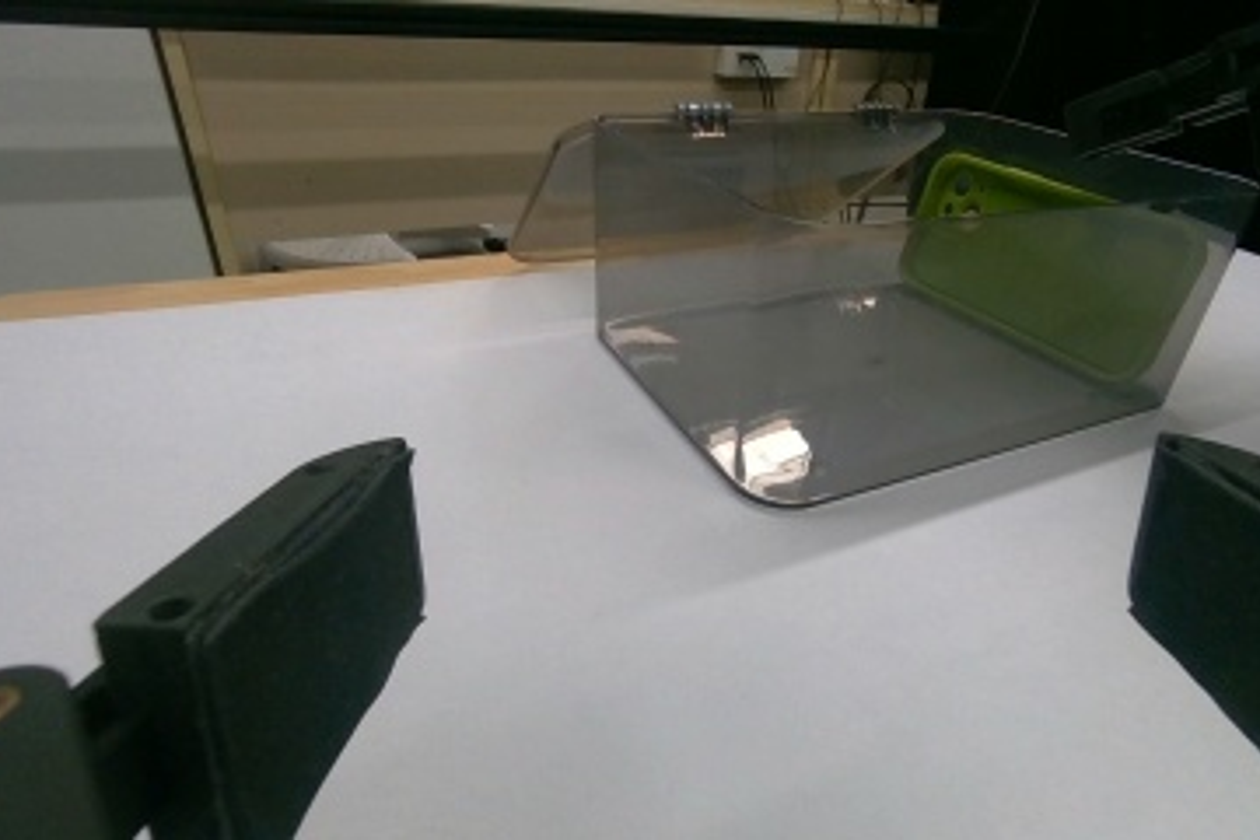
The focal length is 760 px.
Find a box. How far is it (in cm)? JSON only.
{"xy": [901, 288], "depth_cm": 22.5}
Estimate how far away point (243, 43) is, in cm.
113.2
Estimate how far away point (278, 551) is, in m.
0.066
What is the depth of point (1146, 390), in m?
0.326
